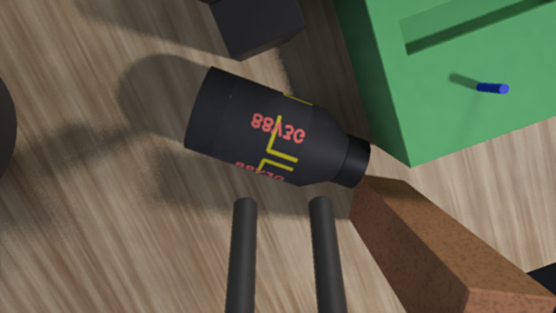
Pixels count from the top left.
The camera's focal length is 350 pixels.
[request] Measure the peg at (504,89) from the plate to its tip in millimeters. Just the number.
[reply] 17
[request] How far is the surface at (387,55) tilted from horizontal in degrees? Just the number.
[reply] 0
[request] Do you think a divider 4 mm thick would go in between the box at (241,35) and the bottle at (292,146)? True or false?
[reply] true
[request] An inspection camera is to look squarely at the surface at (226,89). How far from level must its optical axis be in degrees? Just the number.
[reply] 48
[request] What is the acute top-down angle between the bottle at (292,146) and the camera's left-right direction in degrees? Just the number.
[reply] 21
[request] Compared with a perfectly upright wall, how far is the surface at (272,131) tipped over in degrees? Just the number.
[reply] 79
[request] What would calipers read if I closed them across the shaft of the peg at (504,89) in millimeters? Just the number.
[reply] 4
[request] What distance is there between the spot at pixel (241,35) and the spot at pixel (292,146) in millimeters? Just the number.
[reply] 65
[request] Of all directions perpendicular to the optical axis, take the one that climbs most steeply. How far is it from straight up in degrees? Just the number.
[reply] 75
